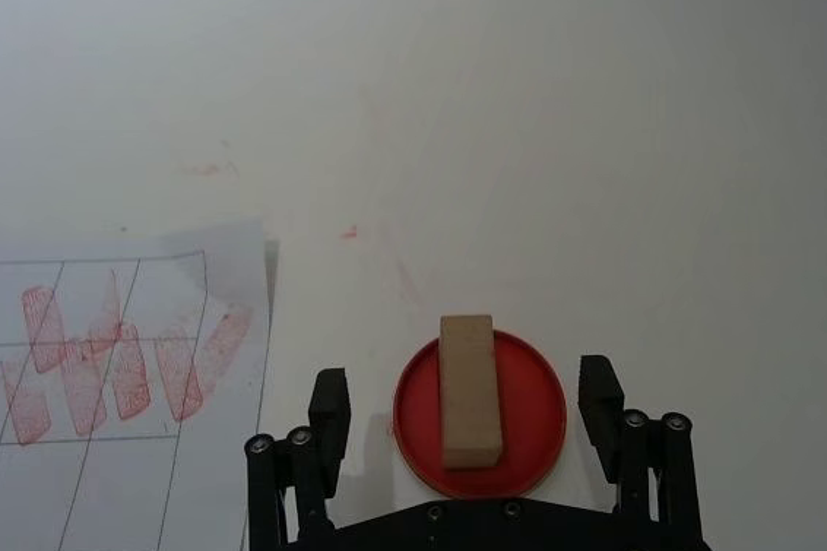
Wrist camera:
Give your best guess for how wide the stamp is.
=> I'd estimate 0.021m.
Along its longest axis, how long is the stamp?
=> It comes to about 0.055m.
